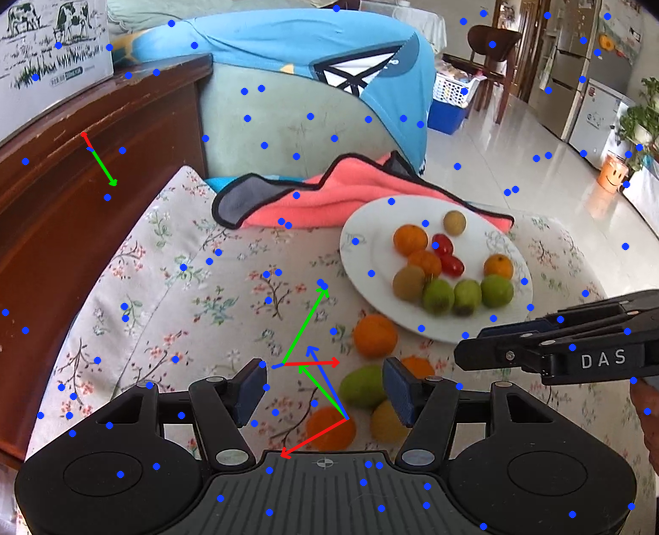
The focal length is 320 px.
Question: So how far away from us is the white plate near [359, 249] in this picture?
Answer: Approximately 30.3 cm.

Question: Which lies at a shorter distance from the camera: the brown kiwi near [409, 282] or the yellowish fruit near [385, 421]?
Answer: The yellowish fruit.

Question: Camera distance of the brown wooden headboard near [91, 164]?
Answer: Approximately 20.0 cm.

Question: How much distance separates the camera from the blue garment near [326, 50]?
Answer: Approximately 32.2 cm.

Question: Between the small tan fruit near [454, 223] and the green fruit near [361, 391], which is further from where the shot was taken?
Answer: The small tan fruit.

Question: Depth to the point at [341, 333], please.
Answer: Approximately 24.6 cm.

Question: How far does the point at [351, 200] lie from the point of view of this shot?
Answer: Approximately 35.5 cm.

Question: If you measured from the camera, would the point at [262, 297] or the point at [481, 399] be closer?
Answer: The point at [481, 399].

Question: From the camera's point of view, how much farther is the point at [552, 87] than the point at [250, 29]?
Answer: Approximately 196.8 cm.

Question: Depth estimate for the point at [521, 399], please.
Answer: Approximately 7.6 cm.

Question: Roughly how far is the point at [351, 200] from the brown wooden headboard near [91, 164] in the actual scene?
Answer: Approximately 27.1 cm.

